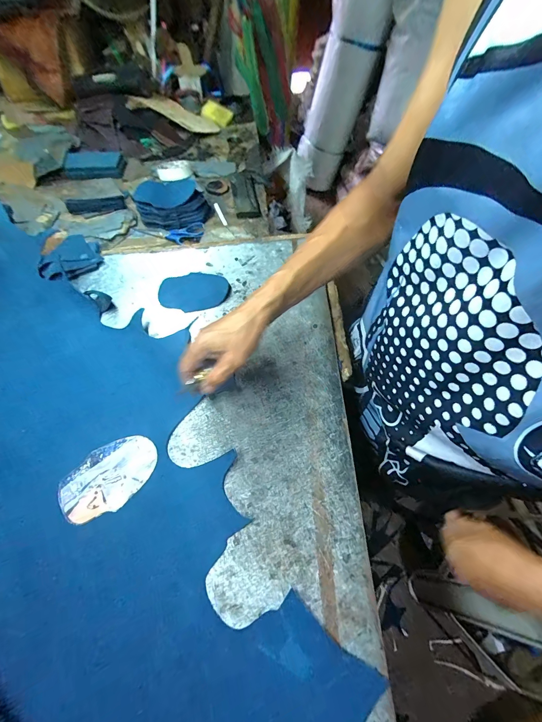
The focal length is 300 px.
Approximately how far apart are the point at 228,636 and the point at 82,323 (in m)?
0.51

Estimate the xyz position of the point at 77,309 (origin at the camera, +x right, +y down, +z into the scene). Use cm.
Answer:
(-35.1, -9.3, 55.2)

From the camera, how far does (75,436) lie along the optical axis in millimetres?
466

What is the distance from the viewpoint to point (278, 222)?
1.11 meters

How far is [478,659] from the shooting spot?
98.8 cm

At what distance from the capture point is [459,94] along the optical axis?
190mm

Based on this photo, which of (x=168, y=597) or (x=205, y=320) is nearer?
(x=168, y=597)

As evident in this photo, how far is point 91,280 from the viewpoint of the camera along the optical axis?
22.78 inches

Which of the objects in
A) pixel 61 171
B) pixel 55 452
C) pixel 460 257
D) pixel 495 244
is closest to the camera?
pixel 495 244

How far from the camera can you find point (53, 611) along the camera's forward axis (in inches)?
13.61

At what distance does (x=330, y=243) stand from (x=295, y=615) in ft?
1.44

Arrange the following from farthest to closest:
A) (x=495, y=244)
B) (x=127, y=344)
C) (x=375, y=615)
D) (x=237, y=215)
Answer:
(x=237, y=215) > (x=127, y=344) > (x=375, y=615) > (x=495, y=244)

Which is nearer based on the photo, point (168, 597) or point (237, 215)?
point (168, 597)

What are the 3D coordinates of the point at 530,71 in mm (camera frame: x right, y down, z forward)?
(133, -148, 155)

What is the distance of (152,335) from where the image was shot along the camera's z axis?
518 millimetres

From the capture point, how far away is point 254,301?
37.2 cm

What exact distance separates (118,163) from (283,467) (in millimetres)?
887

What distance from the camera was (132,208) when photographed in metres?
0.70

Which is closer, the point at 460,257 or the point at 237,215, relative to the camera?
the point at 460,257

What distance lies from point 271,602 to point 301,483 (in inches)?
5.26

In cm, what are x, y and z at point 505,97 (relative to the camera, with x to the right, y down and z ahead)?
(13.0, -14.7, 16.9)

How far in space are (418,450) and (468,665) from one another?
1.17 metres

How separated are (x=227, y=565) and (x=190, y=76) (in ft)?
4.13
